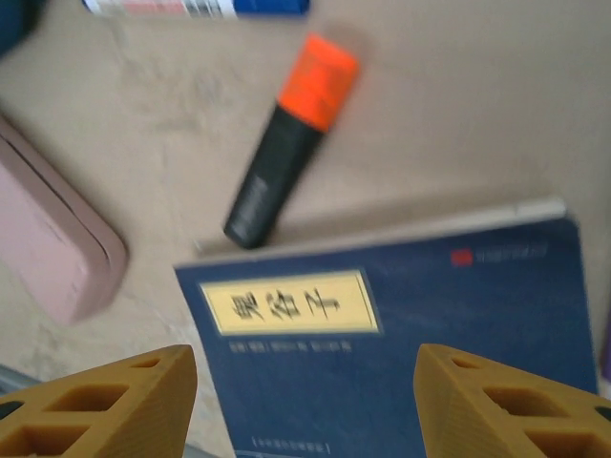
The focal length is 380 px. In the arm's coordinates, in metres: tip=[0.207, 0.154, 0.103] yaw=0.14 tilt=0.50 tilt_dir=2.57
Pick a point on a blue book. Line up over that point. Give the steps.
Blue book: at (401, 334)
Going straight down, the gripper lands at: (373, 281)
Error right in the picture ≈ 0.012 m
Error up in the picture ≈ -0.025 m
Picture right, in the arm's axes = (cos(yaw), sin(yaw)) = (cos(0.14), sin(0.14)) = (0.990, 0.140)
Picture up, in the arm's axes = (-sin(yaw), cos(yaw)) = (-0.140, 0.990)
Move = error right * picture right + error up * picture up = 0.012 * (0.990, 0.140) + (-0.025) * (-0.140, 0.990) = (0.015, -0.023) m
Target = tip + move = (0.207, 0.154) + (0.015, -0.023) = (0.222, 0.131) m
Distance to move = sqrt(0.015^2 + (-0.023)^2) = 0.027 m
Already lined up (within 0.02 m)? 0.027 >= 0.02, so no
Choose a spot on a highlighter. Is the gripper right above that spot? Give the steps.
Highlighter: at (291, 138)
Going straight down, the gripper lands at: (373, 281)
Error right in the picture ≈ -0.039 m
Error up in the picture ≈ 0.062 m
Picture right, in the arm's axes = (cos(yaw), sin(yaw)) = (cos(0.14), sin(0.14)) = (0.990, 0.140)
Picture up, in the arm's axes = (-sin(yaw), cos(yaw)) = (-0.140, 0.990)
Move = error right * picture right + error up * picture up = -0.039 * (0.990, 0.140) + 0.062 * (-0.140, 0.990) = (-0.047, 0.056) m
Target = tip + move = (0.207, 0.154) + (-0.047, 0.056) = (0.160, 0.210) m
Distance to move = sqrt((-0.047)^2 + 0.056^2) = 0.073 m
Lined up (within 0.02 m)? 0.073 >= 0.02, so no
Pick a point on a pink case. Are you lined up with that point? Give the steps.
Pink case: at (48, 239)
Going straight down, the gripper lands at: (373, 281)
Error right in the picture ≈ -0.200 m
Error up in the picture ≈ 0.007 m
Picture right, in the arm's axes = (cos(yaw), sin(yaw)) = (cos(0.14), sin(0.14)) = (0.990, 0.140)
Picture up, in the arm's axes = (-sin(yaw), cos(yaw)) = (-0.140, 0.990)
Move = error right * picture right + error up * picture up = -0.200 * (0.990, 0.140) + 0.007 * (-0.140, 0.990) = (-0.199, -0.021) m
Target = tip + move = (0.207, 0.154) + (-0.199, -0.021) = (0.008, 0.133) m
Distance to move = sqrt((-0.199)^2 + (-0.021)^2) = 0.200 m
Lined up (within 0.02 m)? 0.200 >= 0.02, so no
